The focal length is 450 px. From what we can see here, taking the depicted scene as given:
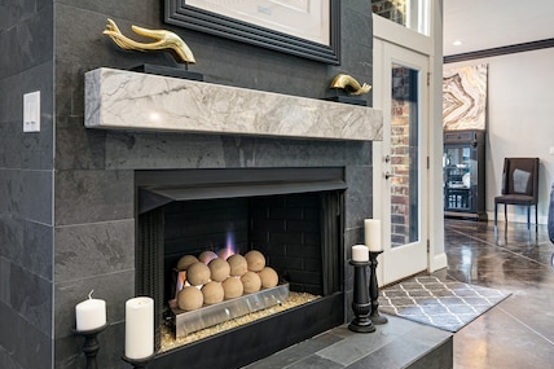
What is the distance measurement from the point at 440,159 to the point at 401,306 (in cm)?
154

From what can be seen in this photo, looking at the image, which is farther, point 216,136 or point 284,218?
point 284,218

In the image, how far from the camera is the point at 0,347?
1.49m

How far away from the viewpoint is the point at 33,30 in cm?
127

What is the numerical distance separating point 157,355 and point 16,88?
3.17 feet

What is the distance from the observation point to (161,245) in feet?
4.98

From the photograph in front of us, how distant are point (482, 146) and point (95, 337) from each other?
281 inches

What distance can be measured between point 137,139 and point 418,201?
310 centimetres

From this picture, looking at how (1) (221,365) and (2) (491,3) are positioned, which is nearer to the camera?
(1) (221,365)

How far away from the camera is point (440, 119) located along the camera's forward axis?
4.10 meters

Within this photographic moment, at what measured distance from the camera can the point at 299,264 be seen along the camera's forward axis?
222 cm

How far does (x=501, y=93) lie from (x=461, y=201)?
181 cm

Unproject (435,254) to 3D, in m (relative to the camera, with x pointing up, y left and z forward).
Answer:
(-0.63, -1.43, 4.13)

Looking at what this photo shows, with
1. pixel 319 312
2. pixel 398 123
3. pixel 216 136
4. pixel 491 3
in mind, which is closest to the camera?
pixel 216 136

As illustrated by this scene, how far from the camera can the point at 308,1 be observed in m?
1.96

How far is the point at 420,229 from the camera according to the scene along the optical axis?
3.98m

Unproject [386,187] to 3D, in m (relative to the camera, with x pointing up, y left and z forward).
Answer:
(-0.02, -0.88, 3.64)

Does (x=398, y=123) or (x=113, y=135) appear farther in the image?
(x=398, y=123)

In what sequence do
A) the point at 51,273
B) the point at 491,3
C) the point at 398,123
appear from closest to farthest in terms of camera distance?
the point at 51,273 < the point at 398,123 < the point at 491,3

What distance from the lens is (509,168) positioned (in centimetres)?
691

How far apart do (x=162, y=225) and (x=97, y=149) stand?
1.20 feet

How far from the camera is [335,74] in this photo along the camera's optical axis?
2138 mm

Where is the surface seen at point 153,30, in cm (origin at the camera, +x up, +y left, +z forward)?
(49, 40, 140)
